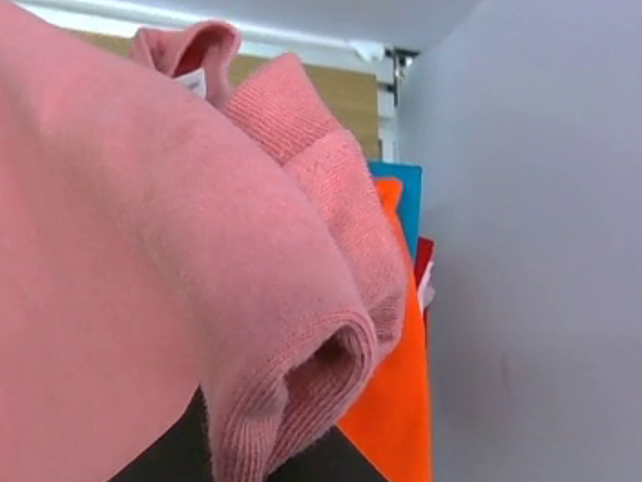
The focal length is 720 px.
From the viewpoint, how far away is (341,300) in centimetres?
8.9

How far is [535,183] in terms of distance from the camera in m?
0.45

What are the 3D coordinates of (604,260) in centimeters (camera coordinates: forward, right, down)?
(39.6, 15.4, 1.1)

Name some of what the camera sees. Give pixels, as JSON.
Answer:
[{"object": "pink shirt", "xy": [106, 291]}]

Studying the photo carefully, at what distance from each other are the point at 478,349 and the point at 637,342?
138 mm

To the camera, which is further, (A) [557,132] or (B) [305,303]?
(A) [557,132]

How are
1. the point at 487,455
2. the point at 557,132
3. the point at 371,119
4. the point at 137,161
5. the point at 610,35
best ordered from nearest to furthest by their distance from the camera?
the point at 137,161
the point at 610,35
the point at 557,132
the point at 487,455
the point at 371,119

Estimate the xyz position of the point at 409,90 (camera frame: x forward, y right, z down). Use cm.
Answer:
(58.6, 7.1, -12.0)

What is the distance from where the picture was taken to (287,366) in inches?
3.33

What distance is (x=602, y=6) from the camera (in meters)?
0.41

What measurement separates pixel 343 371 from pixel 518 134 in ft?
1.35

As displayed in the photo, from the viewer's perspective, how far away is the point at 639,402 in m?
0.37

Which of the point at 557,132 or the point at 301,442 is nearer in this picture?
the point at 301,442

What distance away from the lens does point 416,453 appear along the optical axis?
0.35 metres

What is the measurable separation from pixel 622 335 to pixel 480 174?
0.549 ft

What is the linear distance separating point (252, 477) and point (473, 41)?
1.621ft

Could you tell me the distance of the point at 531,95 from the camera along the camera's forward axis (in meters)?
0.46

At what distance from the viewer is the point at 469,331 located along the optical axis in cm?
50.9
